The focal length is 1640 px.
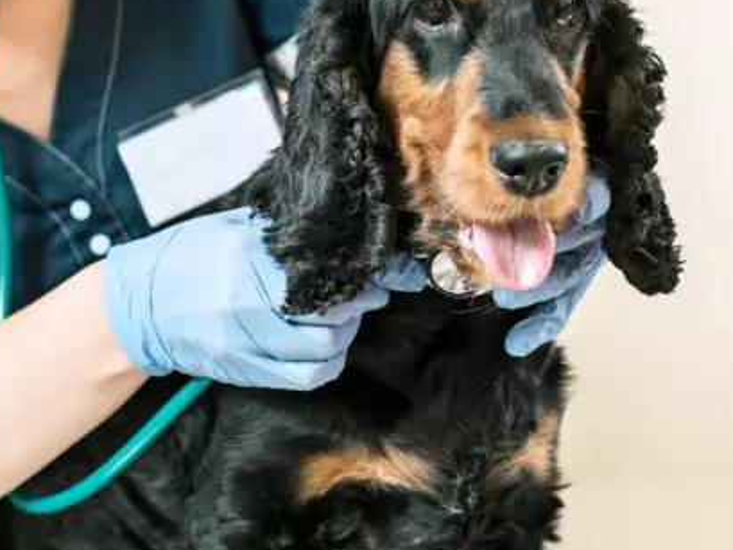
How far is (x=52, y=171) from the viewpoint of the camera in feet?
4.05

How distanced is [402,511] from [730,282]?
806 millimetres

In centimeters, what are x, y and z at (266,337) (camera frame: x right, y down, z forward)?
(-6, 4, 99)

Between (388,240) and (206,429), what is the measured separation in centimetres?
24

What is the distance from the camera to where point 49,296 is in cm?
111

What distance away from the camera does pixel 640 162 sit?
0.94 metres

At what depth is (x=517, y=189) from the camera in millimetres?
841

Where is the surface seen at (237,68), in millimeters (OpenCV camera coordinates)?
(-101, -161, 1279)

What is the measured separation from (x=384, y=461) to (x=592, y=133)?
0.75 ft

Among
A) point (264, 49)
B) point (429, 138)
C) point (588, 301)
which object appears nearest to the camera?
point (429, 138)

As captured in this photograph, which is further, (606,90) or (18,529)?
(18,529)

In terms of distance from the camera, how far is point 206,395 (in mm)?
1097

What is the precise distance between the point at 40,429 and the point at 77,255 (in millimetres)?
193

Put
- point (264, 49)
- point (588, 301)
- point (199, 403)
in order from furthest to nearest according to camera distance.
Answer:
point (588, 301), point (264, 49), point (199, 403)

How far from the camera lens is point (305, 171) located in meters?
0.92

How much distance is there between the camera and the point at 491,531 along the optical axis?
3.41 ft

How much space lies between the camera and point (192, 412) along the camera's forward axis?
111 centimetres

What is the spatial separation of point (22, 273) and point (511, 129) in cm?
53

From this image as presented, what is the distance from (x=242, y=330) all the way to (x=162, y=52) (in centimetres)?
35

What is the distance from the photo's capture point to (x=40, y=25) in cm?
127

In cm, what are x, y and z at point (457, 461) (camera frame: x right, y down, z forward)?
(5, 11, 99)

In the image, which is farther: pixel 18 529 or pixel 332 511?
pixel 18 529
